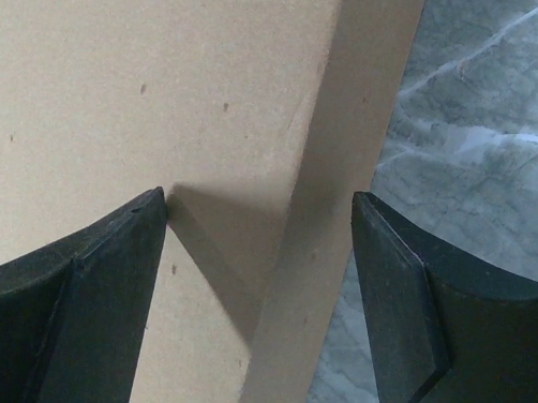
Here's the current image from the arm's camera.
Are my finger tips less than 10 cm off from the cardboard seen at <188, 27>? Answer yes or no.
yes
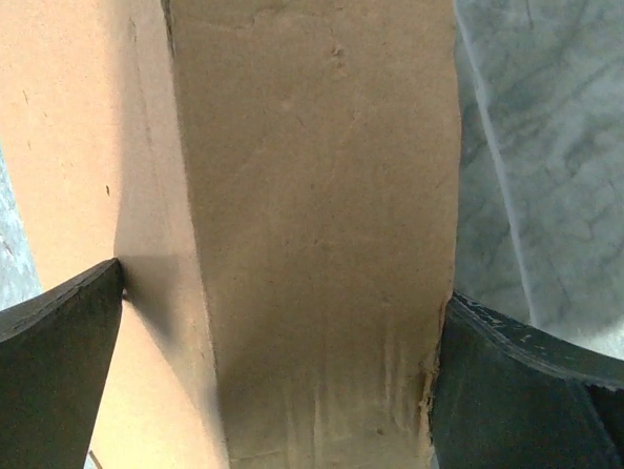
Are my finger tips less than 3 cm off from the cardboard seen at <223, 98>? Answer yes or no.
no
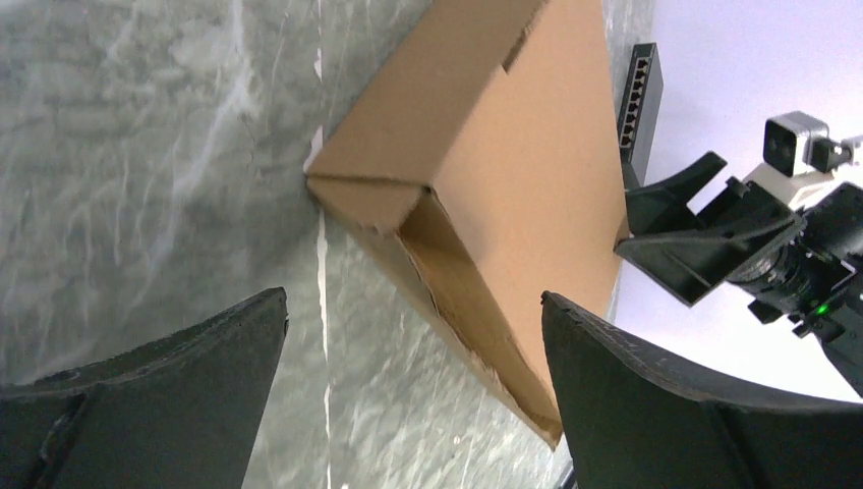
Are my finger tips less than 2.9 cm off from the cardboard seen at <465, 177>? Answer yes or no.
no
